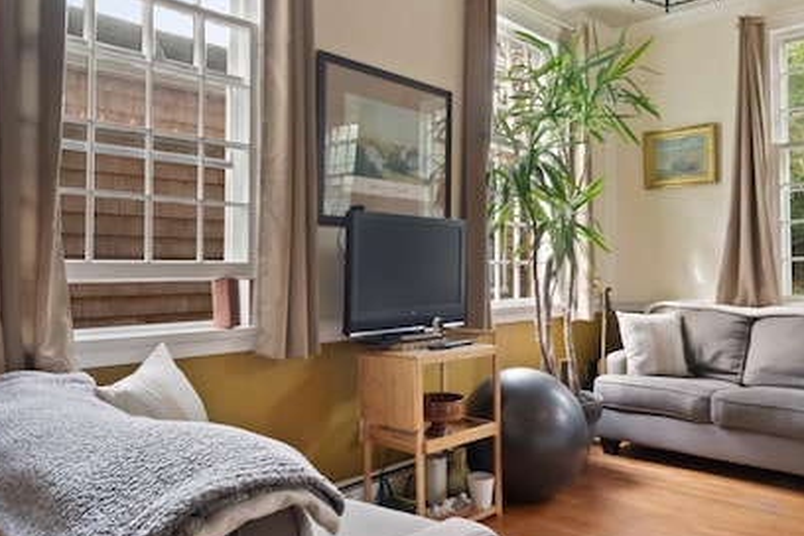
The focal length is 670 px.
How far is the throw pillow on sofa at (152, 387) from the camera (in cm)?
193.5
